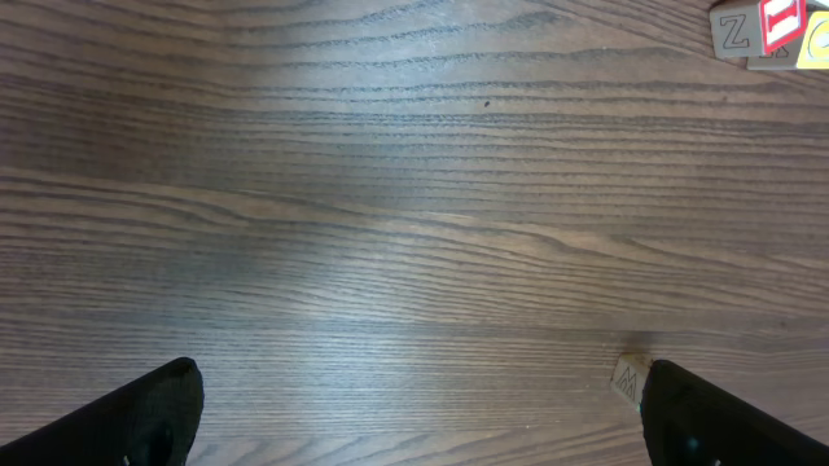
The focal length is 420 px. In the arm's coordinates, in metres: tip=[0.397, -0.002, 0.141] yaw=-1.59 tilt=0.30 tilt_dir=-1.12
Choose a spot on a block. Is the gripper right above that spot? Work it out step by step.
Block: at (635, 363)
Going straight down, the gripper lands at: (343, 211)
Gap right in the picture ~ 0.216 m
Gap up in the picture ~ -0.131 m
Picture right, in the arm's axes = (cos(yaw), sin(yaw)) = (cos(-1.59), sin(-1.59)) = (-0.019, -1.000)
Picture up, in the arm's axes = (-sin(yaw), cos(yaw)) = (1.000, -0.019)
Move = gap right * picture right + gap up * picture up = 0.216 * (-0.019, -1.000) + (-0.131) * (1.000, -0.019) = (-0.135, -0.214) m
Target = tip + move = (0.397, -0.002) + (-0.135, -0.214) = (0.262, -0.216) m
Distance to move = sqrt((-0.135)**2 + (-0.214)**2) = 0.253 m
Lined up (within 0.02 m)? 0.253 >= 0.02, so no
